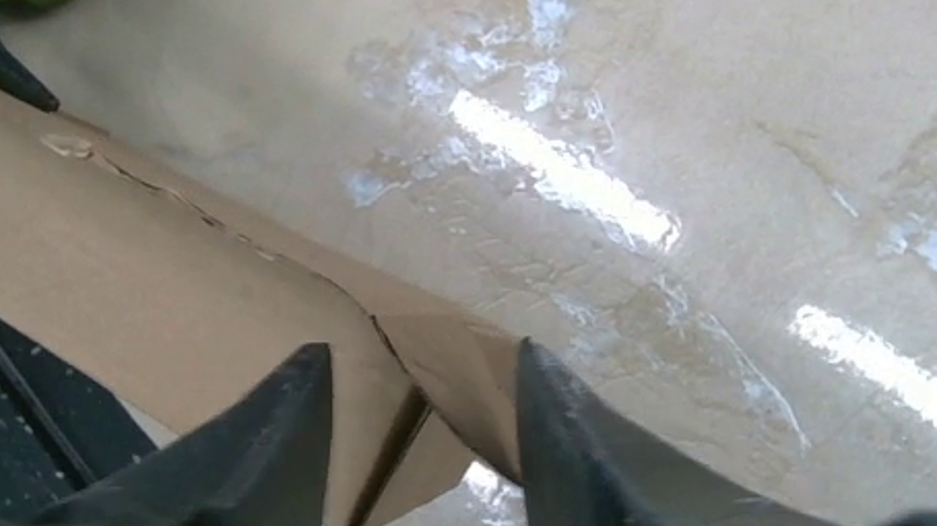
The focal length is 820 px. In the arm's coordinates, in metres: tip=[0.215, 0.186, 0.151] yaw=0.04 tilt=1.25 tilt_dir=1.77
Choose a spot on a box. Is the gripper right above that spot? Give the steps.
Box: pixel (172, 291)
Spot straight below the gripper: (422, 360)
Gap right in the picture: about -0.060 m
Gap up in the picture: about 0.020 m
Picture right, in the arm's axes = (cos(yaw), sin(yaw)) = (cos(0.04), sin(0.04)) = (0.999, 0.040)
Picture up, in the arm's axes = (-sin(yaw), cos(yaw)) = (-0.040, 0.999)
Move = gap right * picture right + gap up * picture up = -0.060 * (0.999, 0.040) + 0.020 * (-0.040, 0.999) = (-0.061, 0.018) m
New position = tip + move = (0.215, 0.186) + (-0.061, 0.018) = (0.154, 0.204) m
Length of the move = sqrt((-0.061)^2 + 0.018^2) = 0.064 m
Lined up (within 0.02 m)? 0.064 >= 0.02, so no
